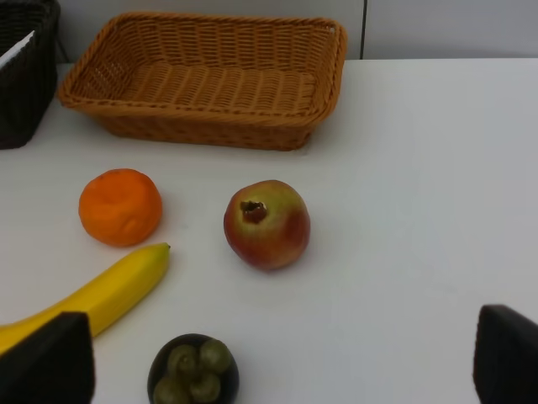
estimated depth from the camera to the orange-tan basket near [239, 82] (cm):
64.6
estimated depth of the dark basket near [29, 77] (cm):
58.4
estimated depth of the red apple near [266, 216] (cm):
39.6
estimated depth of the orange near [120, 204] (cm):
45.5
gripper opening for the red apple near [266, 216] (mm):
69
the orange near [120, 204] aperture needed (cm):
7.2
